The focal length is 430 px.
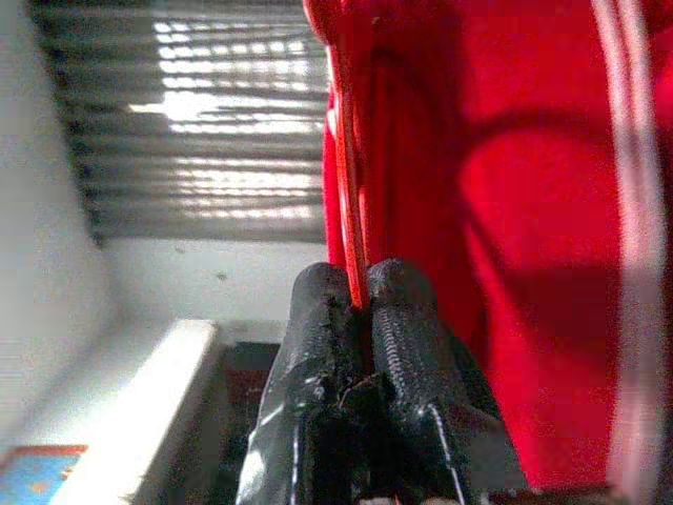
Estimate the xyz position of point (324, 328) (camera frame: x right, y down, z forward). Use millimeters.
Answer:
(-2, 13, 68)

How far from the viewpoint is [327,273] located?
0.086m

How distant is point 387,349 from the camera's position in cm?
6.6

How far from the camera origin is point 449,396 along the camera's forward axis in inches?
2.27

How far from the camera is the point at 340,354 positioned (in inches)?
2.56

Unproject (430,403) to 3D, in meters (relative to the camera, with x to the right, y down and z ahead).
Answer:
(0.012, 0.021, 0.056)

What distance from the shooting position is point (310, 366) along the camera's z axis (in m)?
0.062

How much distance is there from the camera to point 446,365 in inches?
2.46

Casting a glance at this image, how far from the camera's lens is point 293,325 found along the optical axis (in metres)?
0.071

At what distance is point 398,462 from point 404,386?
1.0 cm

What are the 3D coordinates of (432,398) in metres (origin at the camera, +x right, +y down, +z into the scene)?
(0.013, 0.020, 0.057)

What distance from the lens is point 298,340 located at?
67mm

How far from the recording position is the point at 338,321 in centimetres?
7.1

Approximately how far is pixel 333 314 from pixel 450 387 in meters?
0.023
